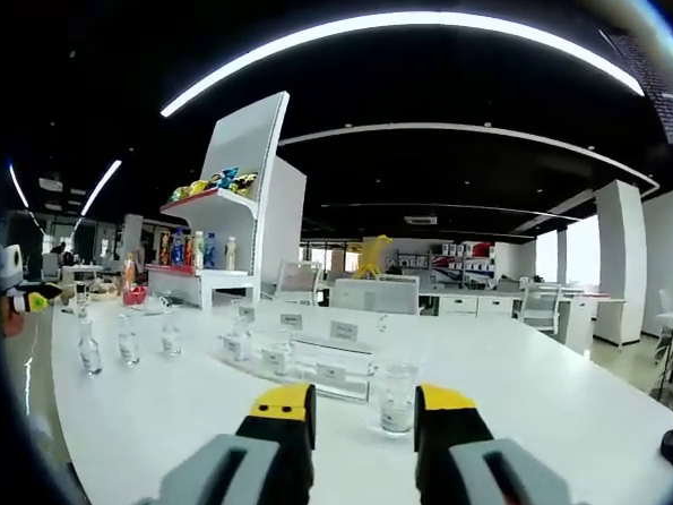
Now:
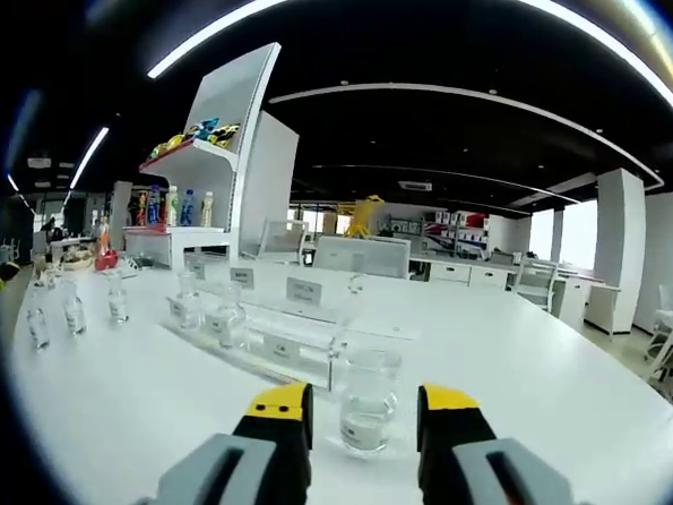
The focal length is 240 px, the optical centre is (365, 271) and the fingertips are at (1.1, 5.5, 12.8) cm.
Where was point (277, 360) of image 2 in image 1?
[327, 382]
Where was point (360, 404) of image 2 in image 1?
[394, 399]
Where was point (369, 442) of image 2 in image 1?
[402, 424]
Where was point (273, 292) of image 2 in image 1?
[317, 332]
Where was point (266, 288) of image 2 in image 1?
[313, 329]
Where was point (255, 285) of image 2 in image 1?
[303, 327]
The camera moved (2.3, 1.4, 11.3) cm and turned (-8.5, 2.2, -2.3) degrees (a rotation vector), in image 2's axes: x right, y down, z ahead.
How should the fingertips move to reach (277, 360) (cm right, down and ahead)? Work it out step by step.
In image 1: (327, 382)
Lens distortion: too large to triangulate
Depth by eye: about 25.5 cm
Right of the camera: about -10.4 cm
Down from the camera: about 10.5 cm
Offset = (right, down, depth) - fingertips = (-10.4, 10.5, 25.5) - (1.1, 5.5, 12.8) = (-11.5, 5.0, 12.7) cm
If I closed now, would that point be between the fingertips? no
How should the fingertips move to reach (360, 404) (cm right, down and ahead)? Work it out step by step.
In image 1: (394, 399)
Lens distortion: too large to triangulate
Depth by eye: about 14.8 cm
Right of the camera: about -0.4 cm
Down from the camera: about 9.2 cm
Offset = (right, down, depth) - fingertips = (-0.4, 9.2, 14.8) - (1.1, 5.5, 12.8) = (-1.5, 3.7, 2.0) cm
If I closed now, would that point be between the fingertips? no
